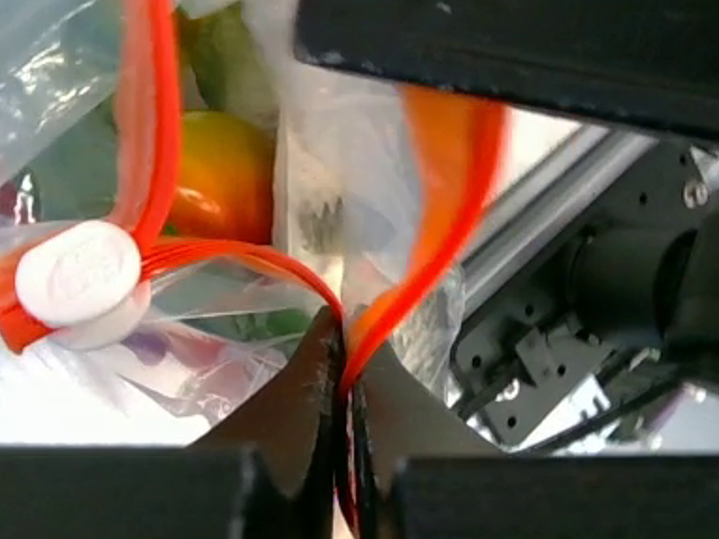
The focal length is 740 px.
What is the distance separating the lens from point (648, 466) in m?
0.034

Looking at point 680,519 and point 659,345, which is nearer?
point 680,519

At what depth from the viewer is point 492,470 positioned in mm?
34

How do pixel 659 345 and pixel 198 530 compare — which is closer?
pixel 198 530

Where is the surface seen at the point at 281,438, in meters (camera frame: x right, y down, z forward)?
(-0.009, 0.019, 0.084)

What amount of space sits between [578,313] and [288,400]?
1.021 feet

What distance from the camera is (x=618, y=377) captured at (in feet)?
1.367

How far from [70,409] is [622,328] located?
0.252 metres

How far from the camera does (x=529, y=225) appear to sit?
0.383m

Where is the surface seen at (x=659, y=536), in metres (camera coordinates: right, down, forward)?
(0.013, 0.011, 0.032)

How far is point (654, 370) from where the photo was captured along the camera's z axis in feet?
1.382

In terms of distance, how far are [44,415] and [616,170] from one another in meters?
0.315

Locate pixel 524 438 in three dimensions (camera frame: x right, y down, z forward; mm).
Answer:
(83, 84, 378)

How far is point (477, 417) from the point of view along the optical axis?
365 millimetres

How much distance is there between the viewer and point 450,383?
353 millimetres

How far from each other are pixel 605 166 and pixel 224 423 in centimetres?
36.0

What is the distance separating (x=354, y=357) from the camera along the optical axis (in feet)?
0.376

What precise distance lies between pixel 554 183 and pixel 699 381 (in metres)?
0.139

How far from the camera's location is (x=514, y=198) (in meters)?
0.381

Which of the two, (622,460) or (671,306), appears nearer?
(622,460)

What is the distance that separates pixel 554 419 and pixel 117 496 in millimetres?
389
